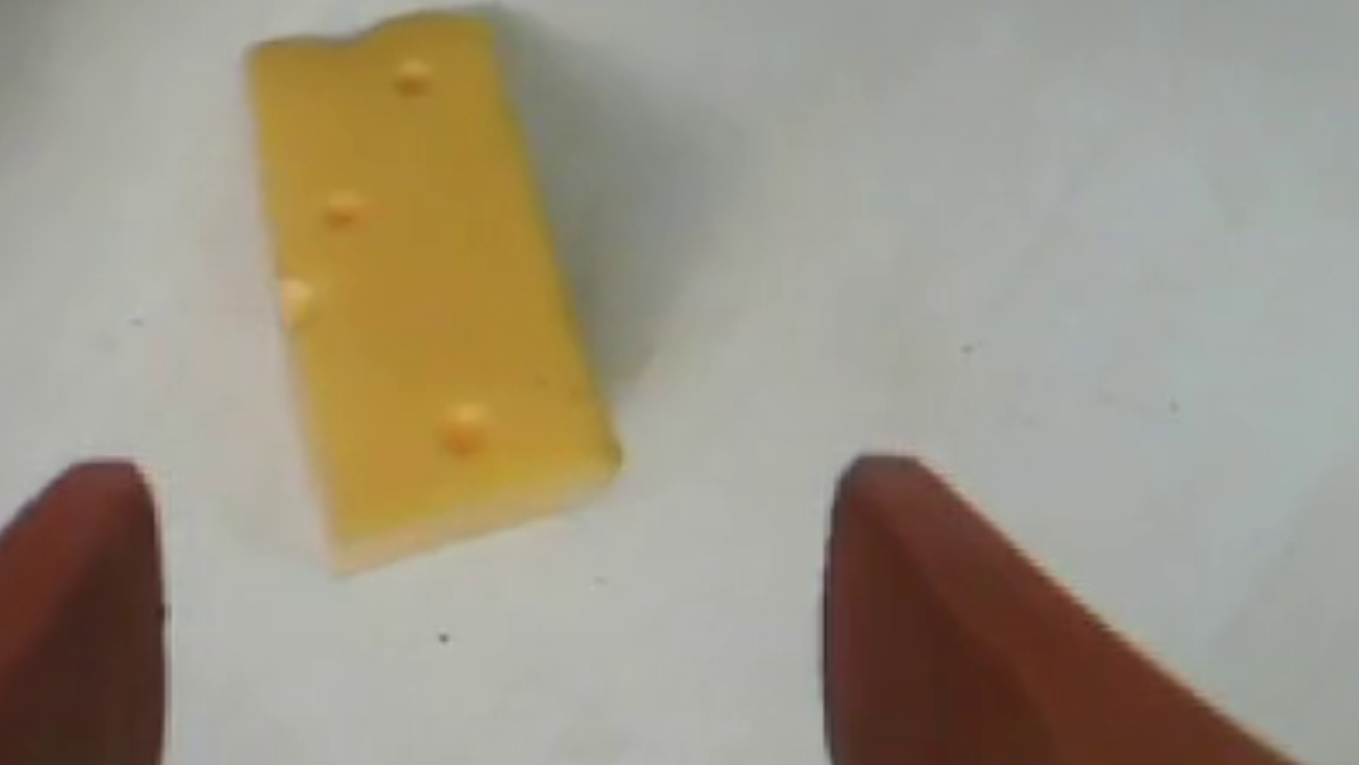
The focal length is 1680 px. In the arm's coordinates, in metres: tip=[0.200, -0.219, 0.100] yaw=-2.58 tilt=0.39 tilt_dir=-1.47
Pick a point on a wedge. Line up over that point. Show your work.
Wedge: at (423, 283)
Going straight down, the gripper lands at: (387, 433)
Error right in the image ≈ 0.005 m
Error up in the image ≈ 0.014 m
Image right, in the arm's axes = (cos(yaw), sin(yaw)) = (cos(-2.58), sin(-2.58)) = (-0.846, -0.533)
Image up, in the arm's axes = (-sin(yaw), cos(yaw)) = (0.533, -0.846)
Move = error right × image right + error up × image up = 0.005 × (-0.846, -0.533) + 0.014 × (0.533, -0.846) = (0.003, -0.015) m
Target = tip + move = (0.200, -0.219) + (0.003, -0.015) = (0.203, -0.234) m
Length of the move = √(0.003² + (-0.015)²) = 0.015 m
Already lined up (within 0.02 m)? 0.015 < 0.02, so yes
